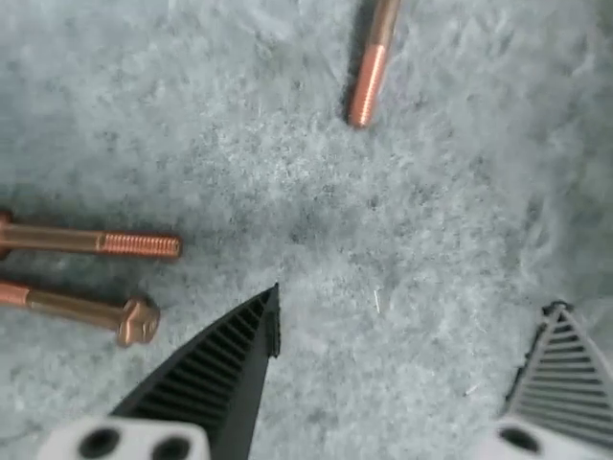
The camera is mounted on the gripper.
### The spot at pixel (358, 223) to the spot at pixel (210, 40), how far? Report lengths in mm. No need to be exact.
Approximately 93 millimetres.

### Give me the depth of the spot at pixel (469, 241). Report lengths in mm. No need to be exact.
The depth is 175 millimetres.

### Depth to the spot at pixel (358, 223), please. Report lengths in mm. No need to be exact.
Roughly 174 millimetres.

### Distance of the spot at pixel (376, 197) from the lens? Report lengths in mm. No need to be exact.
I'd estimate 174 millimetres.

